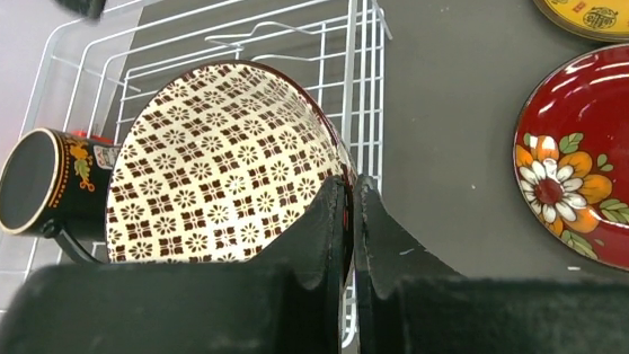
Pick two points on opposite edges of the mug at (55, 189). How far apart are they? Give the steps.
True size ≈ 9.6 cm
Opposite edges: (44, 236), (69, 134)
Size in pixels = √((69 − 44)² + (236 − 134)²) = 105 px
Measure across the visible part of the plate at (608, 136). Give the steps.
True size ≈ 15.2 cm
Opposite edges: (608, 47), (608, 264)
Size in pixels = 264 − 47 = 217 px
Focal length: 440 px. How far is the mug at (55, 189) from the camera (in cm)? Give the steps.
Distance = focal length × true size ÷ size in pixels = 440 × 9.6 ÷ 105 = 40.2 cm
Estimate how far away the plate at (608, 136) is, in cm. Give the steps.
Distance = focal length × true size ÷ size in pixels = 440 × 15.2 ÷ 217 = 30.8 cm
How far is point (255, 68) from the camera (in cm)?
17.1
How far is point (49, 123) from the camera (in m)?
0.548
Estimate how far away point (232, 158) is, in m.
0.205
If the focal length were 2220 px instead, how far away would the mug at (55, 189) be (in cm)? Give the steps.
Distance = focal length × true size ÷ size in pixels = 2220 × 9.6 ÷ 105 = 203.0 cm
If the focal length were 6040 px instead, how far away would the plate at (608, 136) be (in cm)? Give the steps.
Distance = focal length × true size ÷ size in pixels = 6040 × 15.2 ÷ 217 = 423.1 cm
